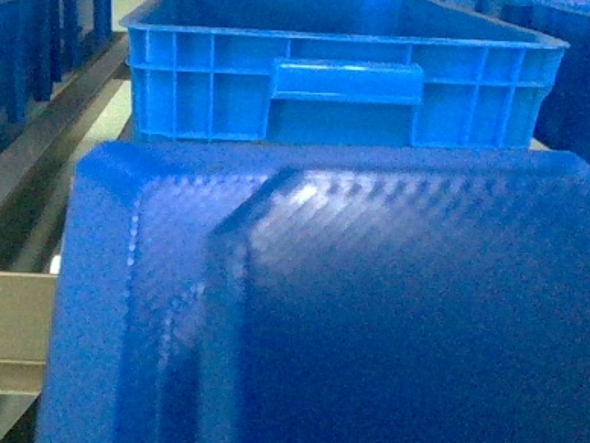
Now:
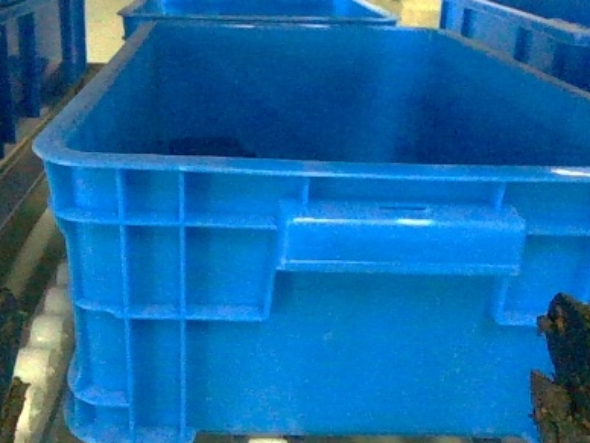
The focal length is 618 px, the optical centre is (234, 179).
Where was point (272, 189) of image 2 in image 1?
[268, 48]
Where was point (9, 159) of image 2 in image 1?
[59, 93]
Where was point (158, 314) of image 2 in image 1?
[195, 135]
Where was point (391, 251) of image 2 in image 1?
[341, 87]
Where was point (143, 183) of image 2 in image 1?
[189, 45]
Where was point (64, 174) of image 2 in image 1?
[139, 38]
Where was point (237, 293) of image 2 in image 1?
[245, 122]
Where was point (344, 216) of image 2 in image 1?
[312, 64]
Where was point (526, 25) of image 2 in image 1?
out of view
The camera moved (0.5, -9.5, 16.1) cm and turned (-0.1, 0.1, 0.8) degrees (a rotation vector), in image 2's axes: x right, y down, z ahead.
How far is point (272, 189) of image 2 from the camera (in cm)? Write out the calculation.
In image 1: (268, 48)
Lens distortion: small
Corrected for the turn = (268, 48) rotated by (0.1, -0.1, -0.8) degrees = (265, 46)
Shift in y = 46 − 189 = -143 px
Pixels from centre = 46 − 179 = -133 px
Depth = (focal length × move down − pixels from centre × move ahead) / shift = (618 × (-9.5) − (-133) × 16.1) / (-143) = (-5871 − (-2141.3)) / (-143) = -3729.7 / (-143) = 26.1 cm
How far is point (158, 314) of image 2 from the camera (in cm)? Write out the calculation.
In image 1: (195, 135)
Lens distortion: small
Corrected for the turn = (195, 135) rotated by (0.1, -0.1, -0.8) degrees = (193, 134)
Shift in y = 134 − 314 = -180 px
Pixels from centre = 134 − 179 = -45 px
Depth = (focal length × move down − pixels from centre × move ahead) / shift = (618 × (-9.5) − (-45) × 16.1) / (-180) = (-5871 − (-724.5)) / (-180) = -5146.5 / (-180) = 28.6 cm
